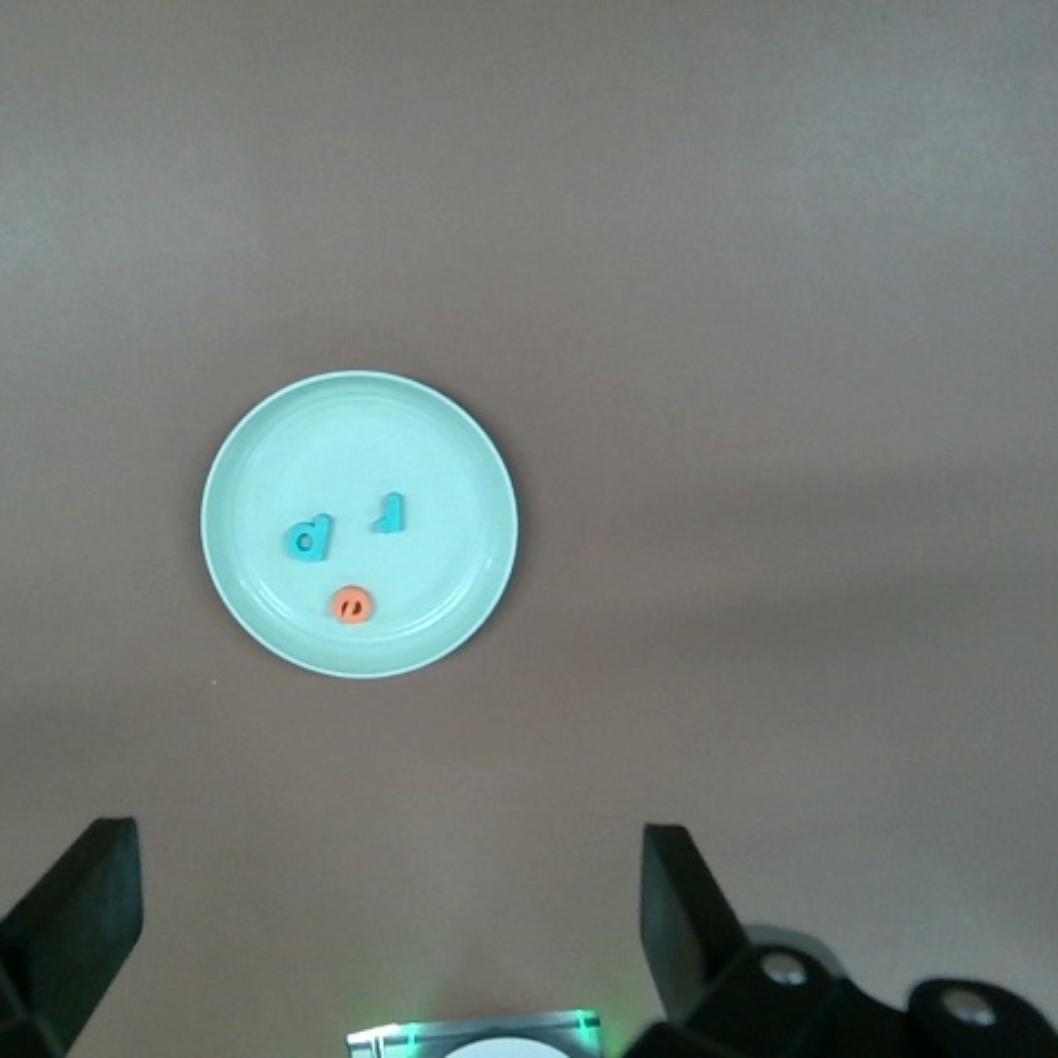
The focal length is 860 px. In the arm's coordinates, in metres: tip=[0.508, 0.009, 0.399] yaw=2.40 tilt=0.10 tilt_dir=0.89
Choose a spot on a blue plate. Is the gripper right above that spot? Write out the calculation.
Blue plate: at (358, 512)
Spot straight below the gripper: (427, 494)
Gap right in the picture ~ -0.046 m
Gap up in the picture ~ -0.011 m
Picture right, in the arm's axes = (cos(yaw), sin(yaw)) = (cos(2.40), sin(2.40)) = (-0.737, 0.675)
Picture up, in the arm's axes = (-sin(yaw), cos(yaw)) = (-0.675, -0.737)
Move = gap right * picture right + gap up * picture up = -0.046 * (-0.737, 0.675) + (-0.011) * (-0.675, -0.737) = (0.041, -0.023) m
Target = tip + move = (0.508, 0.009) + (0.041, -0.023) = (0.549, -0.014) m
Distance to move = sqrt(0.041**2 + (-0.023)**2) = 0.047 m
Lined up (within 0.02 m)? 0.047 >= 0.02, so no
